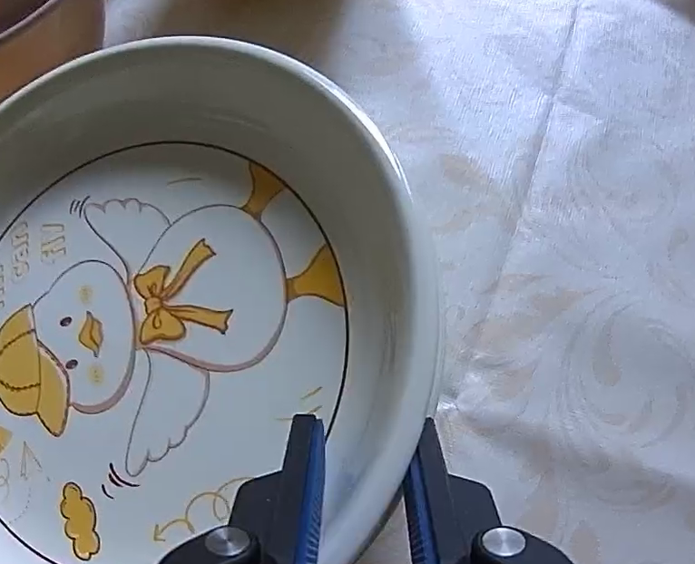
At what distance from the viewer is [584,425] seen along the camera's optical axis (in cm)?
15.8

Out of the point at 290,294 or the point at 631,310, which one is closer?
the point at 290,294

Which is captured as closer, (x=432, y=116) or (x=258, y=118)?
(x=258, y=118)

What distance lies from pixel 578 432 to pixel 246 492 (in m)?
0.111

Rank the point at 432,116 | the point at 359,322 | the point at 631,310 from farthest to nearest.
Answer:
the point at 432,116 > the point at 631,310 > the point at 359,322

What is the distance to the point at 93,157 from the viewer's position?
0.171 meters

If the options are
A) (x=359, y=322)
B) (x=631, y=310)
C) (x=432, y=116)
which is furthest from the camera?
(x=432, y=116)

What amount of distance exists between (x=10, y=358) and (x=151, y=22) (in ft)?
0.541

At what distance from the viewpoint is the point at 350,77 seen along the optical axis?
209 mm

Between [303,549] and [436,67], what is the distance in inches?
7.43

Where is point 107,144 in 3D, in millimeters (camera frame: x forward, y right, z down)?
(170, -80, -46)

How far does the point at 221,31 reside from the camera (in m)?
0.223

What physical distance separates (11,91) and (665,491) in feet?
0.889

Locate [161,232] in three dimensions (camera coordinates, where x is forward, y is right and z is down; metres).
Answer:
(0.161, -0.056, -0.015)

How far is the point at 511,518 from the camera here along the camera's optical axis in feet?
0.488

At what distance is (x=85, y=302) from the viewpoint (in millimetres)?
156

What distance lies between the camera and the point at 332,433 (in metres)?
0.135

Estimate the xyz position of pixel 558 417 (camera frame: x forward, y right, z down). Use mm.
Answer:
(159, 65, 42)

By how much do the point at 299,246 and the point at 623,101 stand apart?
15.3 centimetres

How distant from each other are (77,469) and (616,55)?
0.853 feet

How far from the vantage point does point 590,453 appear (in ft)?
0.508

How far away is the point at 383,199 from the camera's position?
131 mm

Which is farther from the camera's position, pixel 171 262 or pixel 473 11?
pixel 473 11
